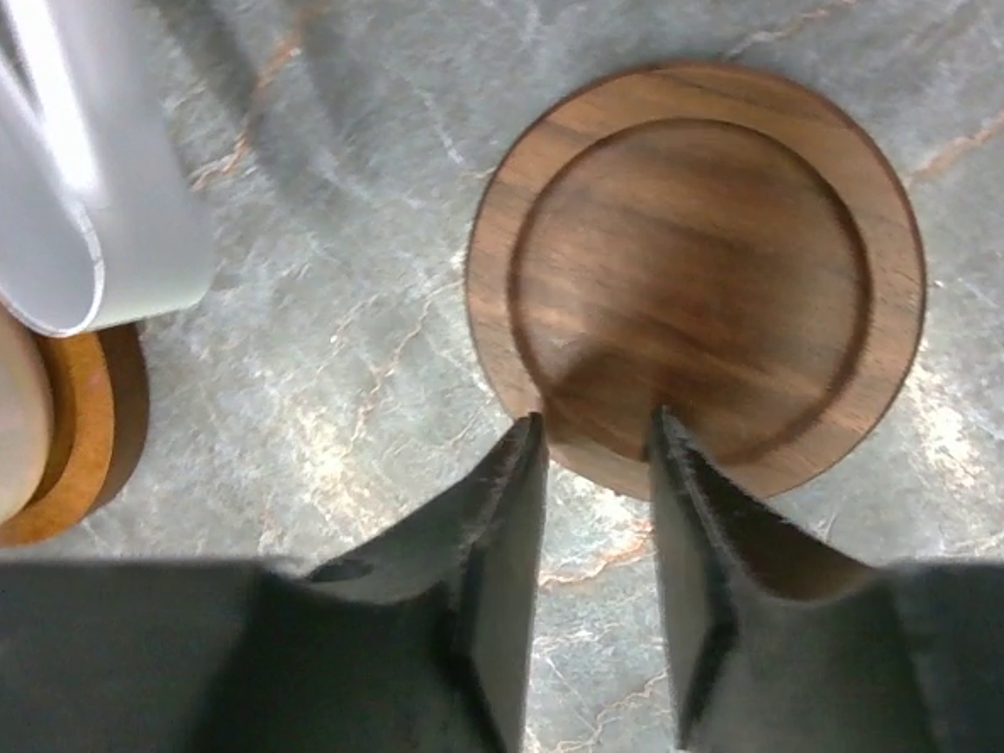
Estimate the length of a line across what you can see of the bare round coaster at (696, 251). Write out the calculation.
True size: about 8.8 cm
Opposite edges: (467, 283), (923, 277)
Size in the image = sqrt((923 - 467)^2 + (283 - 277)^2) = 456 px
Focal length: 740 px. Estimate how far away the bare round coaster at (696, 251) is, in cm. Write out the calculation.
Depth = focal length * true size / size in the image = 740 * 8.8 / 456 = 14.3 cm
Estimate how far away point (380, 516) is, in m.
0.18
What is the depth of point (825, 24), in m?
0.13
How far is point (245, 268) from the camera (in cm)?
16.7
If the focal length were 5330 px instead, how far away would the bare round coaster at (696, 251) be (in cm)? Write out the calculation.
Depth = focal length * true size / size in the image = 5330 * 8.8 / 456 = 102.9 cm
